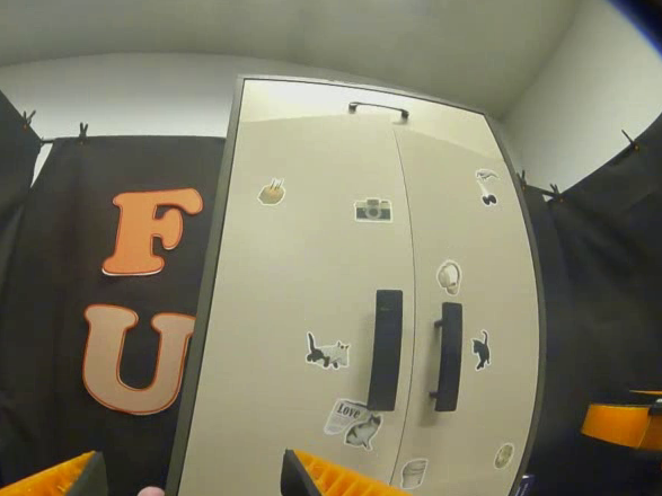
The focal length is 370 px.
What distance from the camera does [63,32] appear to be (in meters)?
1.20

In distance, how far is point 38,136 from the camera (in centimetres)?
93.3

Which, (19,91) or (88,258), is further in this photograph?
(19,91)

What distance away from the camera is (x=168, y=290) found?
881mm

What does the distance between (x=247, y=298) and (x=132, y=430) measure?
0.69 meters

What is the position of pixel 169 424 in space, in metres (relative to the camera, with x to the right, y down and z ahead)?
(-0.382, 0.522, 0.757)

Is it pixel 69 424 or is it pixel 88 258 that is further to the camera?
pixel 88 258

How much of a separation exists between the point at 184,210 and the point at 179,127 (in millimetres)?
552

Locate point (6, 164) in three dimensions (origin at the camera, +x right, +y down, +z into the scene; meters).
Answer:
(-0.914, -0.329, 0.720)

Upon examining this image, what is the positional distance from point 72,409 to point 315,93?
107.5cm

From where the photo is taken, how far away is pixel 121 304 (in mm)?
832

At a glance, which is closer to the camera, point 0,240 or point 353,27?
point 0,240

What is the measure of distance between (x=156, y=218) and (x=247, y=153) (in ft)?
1.97

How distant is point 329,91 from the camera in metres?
0.68

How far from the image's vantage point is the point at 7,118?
0.70 metres

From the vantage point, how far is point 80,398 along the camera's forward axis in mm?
708

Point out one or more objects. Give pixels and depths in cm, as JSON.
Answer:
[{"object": "tall pale-grey two-door cabinet", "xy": [354, 343], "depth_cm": 38.9}]

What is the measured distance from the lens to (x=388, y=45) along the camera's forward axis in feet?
5.24
